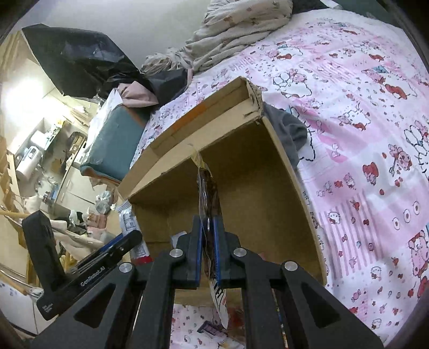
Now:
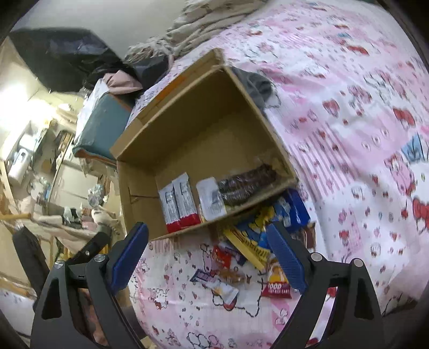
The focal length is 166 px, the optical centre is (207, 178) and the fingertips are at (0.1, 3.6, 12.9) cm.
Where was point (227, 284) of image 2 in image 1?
[233, 340]
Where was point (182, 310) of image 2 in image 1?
out of view
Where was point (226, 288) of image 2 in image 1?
[232, 344]
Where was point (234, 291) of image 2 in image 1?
[240, 347]
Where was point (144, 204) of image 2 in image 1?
[154, 250]
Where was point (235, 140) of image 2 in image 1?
[262, 199]
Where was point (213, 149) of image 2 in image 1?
[237, 204]
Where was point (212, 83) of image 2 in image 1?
[244, 134]
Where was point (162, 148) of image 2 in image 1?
[177, 193]
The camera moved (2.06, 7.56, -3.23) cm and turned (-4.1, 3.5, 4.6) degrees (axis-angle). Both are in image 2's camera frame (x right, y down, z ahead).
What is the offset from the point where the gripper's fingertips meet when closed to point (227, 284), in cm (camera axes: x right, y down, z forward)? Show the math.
In image 1: (233, 340)
Lens distortion: too large to triangulate
Depth ≈ 21.8 cm
Right of the camera ≈ 3.0 cm
Down from the camera ≈ 16.4 cm
Offset = (right, down, depth) − fingertips = (3.0, 16.4, 21.8) − (0.1, 3.6, 12.9) = (2.9, 12.8, 8.9) cm
Would closing now pinch that exact spot? no
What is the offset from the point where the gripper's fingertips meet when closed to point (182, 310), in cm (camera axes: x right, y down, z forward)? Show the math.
In image 1: out of view, so can't triangulate
Depth ≈ 23.9 cm
Right of the camera ≈ -4.7 cm
Down from the camera ≈ 25.1 cm
Offset = (right, down, depth) − fingertips = (-4.7, 25.1, 23.9) − (0.1, 3.6, 12.9) = (-4.8, 21.5, 11.0) cm
Would closing now pinch that exact spot? no
